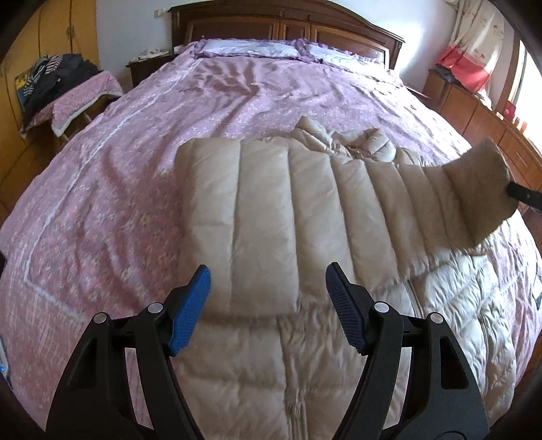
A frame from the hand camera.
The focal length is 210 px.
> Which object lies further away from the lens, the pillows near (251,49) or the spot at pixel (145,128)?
The pillows near (251,49).
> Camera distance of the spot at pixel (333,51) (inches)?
44.8 in.
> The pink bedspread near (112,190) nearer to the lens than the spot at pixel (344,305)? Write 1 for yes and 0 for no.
0
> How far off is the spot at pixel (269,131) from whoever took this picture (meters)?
0.338 m.
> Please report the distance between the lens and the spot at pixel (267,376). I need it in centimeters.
11.0 cm.
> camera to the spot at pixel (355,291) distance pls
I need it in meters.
0.083 m.
